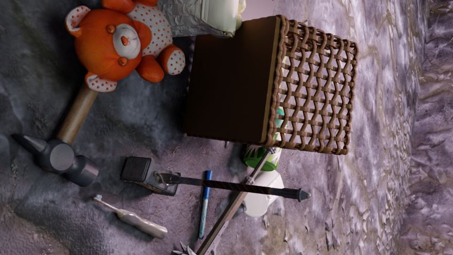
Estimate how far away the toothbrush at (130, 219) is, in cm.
79.8
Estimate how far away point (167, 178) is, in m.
0.733
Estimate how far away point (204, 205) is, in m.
0.984
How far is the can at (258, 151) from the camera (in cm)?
115.1
